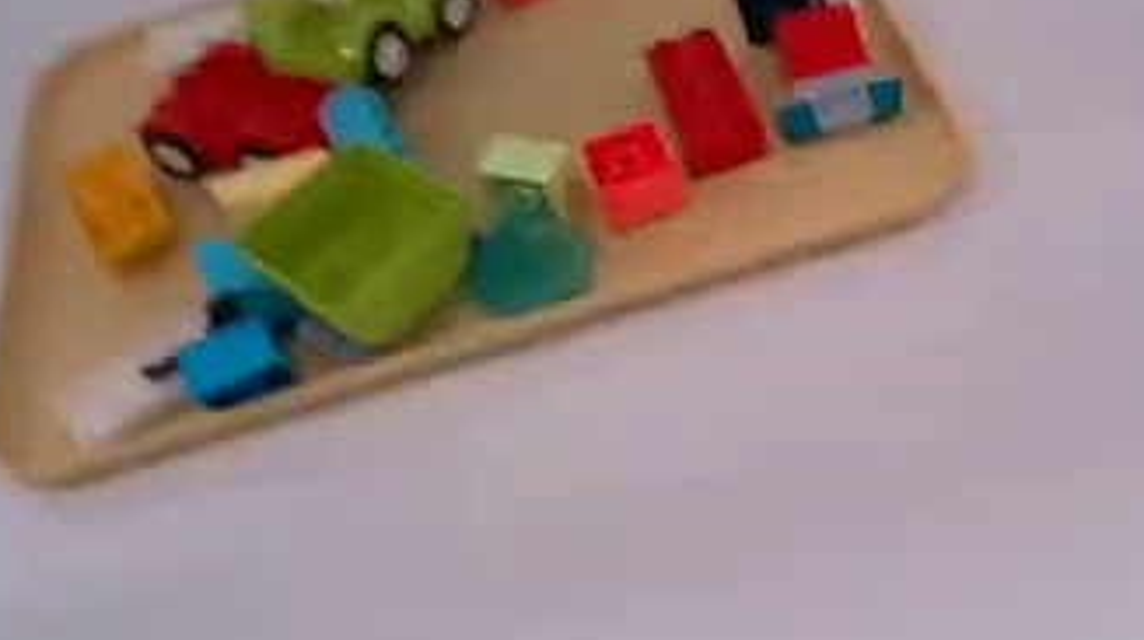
**Question:** What would you say the width of the yellow block near (117, 208) is (m)? Just the number.
**Answer:** 0.035

**Question:** How far is the red toy car near (229, 113) from me, looking through this camera (m)? Just the number.
**Answer:** 0.571

**Question:** Can you estimate how far the green toy car near (390, 1) is from the yellow block near (117, 208) (m)? Just the number.
**Answer:** 0.142

